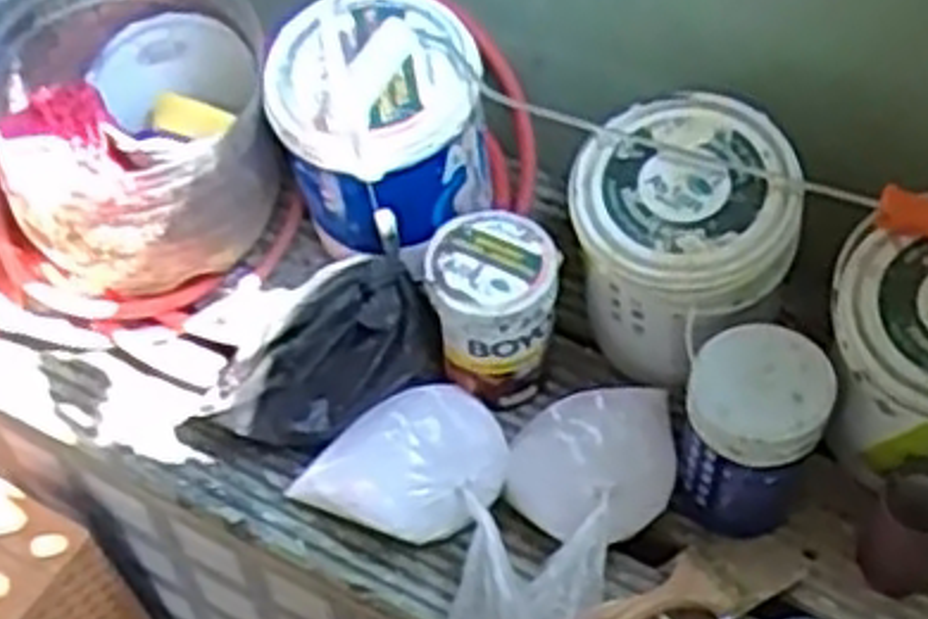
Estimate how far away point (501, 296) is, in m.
1.093
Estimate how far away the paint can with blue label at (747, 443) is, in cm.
106.8
